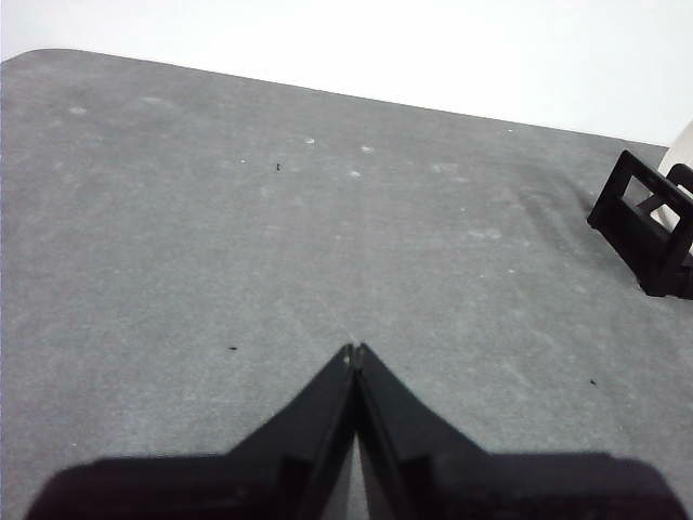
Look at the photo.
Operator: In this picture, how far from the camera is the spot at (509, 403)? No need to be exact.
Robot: 0.28 metres
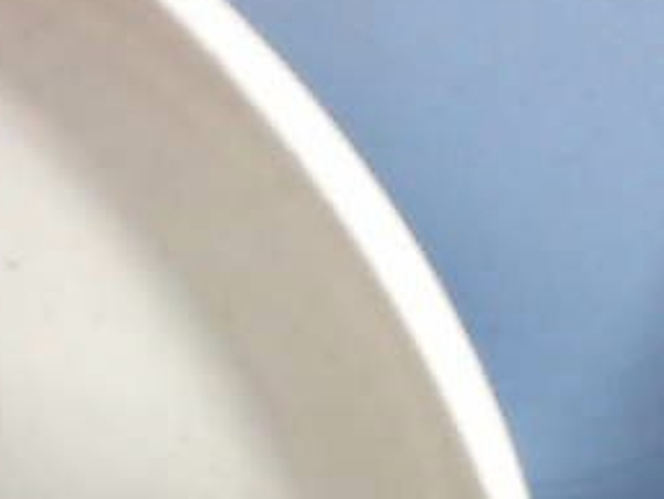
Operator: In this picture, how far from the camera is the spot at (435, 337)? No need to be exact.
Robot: 0.11 metres
